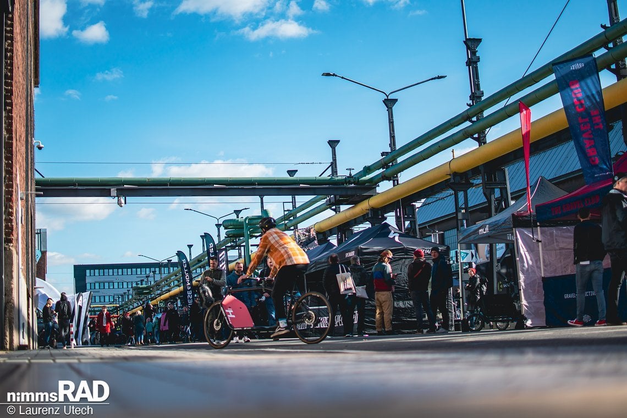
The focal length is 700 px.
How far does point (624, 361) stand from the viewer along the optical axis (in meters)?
3.68

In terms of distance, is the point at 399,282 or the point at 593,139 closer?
the point at 593,139

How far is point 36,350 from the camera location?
15500 mm

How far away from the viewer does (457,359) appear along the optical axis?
170 inches

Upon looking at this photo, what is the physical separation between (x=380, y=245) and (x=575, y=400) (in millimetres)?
15588

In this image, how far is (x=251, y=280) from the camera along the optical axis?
9625mm

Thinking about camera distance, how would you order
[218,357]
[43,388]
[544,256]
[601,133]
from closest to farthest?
[43,388] → [218,357] → [601,133] → [544,256]

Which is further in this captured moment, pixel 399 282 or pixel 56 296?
pixel 56 296

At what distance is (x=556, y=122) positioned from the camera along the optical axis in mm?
18141

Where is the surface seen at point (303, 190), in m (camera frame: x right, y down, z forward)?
(-0.49, -0.88, 33.81)

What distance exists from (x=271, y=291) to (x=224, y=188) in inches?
950

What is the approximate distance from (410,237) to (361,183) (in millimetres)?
14787

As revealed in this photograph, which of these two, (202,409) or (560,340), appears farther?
(560,340)

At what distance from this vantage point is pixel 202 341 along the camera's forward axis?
23.6m

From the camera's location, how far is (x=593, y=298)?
13.2 m

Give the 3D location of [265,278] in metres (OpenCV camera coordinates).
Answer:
(-0.63, 0.92, 9.31)

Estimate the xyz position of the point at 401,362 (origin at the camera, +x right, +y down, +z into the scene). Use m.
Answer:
(0.55, 0.96, 4.43)

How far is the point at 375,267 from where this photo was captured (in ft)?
48.4

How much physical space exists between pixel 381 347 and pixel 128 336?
29837mm

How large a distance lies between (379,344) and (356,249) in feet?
29.9

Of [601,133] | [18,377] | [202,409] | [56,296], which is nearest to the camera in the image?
[202,409]

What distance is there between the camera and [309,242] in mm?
28984

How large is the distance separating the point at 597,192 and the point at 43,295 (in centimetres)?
2483
